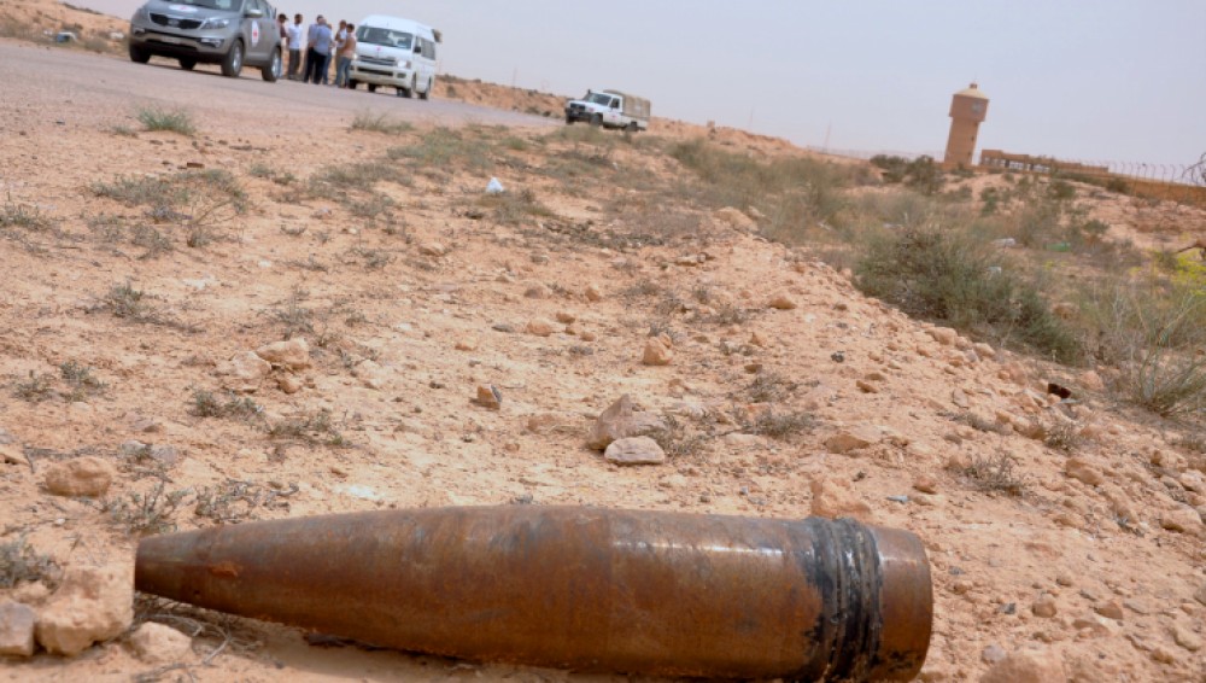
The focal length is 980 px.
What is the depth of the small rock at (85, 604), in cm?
197.4
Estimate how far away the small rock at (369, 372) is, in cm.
413.5
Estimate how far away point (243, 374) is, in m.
3.713
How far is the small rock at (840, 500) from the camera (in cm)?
337.5
